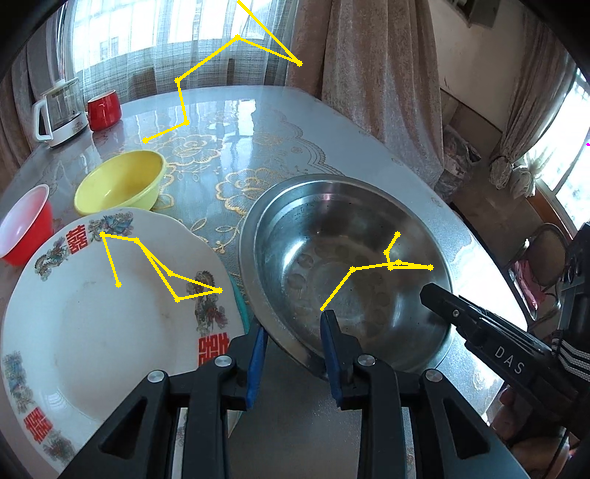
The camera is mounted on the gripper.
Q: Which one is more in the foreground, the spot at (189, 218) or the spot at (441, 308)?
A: the spot at (441, 308)
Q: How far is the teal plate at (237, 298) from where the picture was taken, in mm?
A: about 129mm
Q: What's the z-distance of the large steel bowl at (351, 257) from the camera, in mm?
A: about 201mm
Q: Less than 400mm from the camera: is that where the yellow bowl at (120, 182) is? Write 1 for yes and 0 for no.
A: 1
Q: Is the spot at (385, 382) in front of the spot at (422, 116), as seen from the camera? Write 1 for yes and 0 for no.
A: 1
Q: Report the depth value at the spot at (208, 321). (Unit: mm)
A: about 121mm
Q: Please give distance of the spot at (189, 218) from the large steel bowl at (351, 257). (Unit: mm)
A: about 165mm
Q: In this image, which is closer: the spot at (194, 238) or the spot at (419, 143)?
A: the spot at (194, 238)
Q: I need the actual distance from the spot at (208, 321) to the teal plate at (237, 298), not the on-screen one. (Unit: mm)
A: about 23mm
